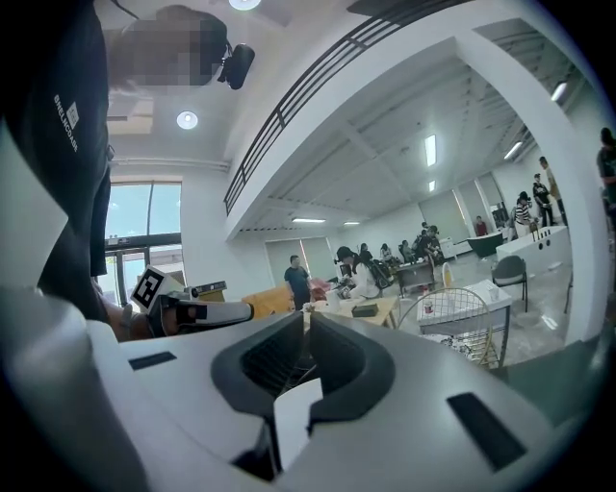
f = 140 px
**Question:** Tell me the distance from the viewpoint to pixel (202, 255). Measure in m. Answer in JSON.
**Answer:** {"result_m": 3.33}

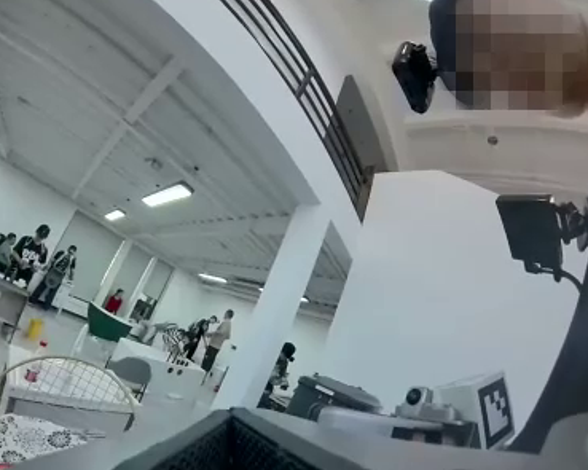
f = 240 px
**Question:** Tell me the distance from the viewpoint to pixel (153, 258). Measure in m. Answer in JSON.
**Answer:** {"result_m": 4.75}

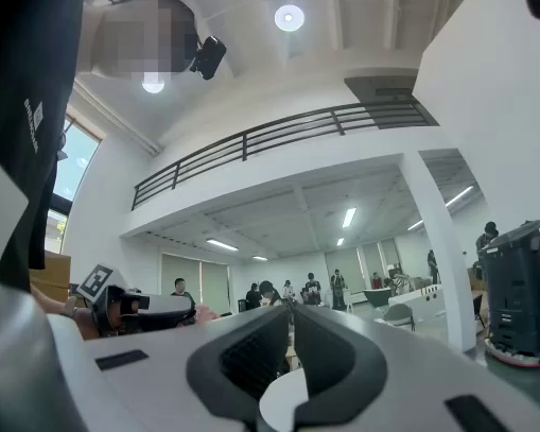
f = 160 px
**Question:** Tell me the distance from the viewpoint to pixel (284, 111). Measure in m. Answer in JSON.
**Answer:** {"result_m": 2.72}

